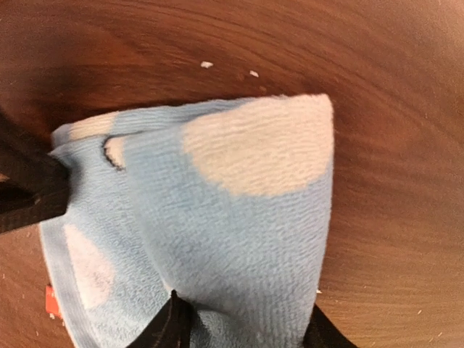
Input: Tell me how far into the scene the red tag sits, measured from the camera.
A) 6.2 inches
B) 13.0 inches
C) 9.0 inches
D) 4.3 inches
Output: D)
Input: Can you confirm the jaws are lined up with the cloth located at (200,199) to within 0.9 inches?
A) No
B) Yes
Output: A)
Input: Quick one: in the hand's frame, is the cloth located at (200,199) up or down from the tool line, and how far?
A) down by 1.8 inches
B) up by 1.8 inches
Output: B)
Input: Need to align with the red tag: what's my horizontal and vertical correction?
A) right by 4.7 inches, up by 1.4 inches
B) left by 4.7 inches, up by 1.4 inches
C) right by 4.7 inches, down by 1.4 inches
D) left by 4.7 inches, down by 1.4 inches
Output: D)
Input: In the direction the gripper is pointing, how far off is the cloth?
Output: 0.4 inches
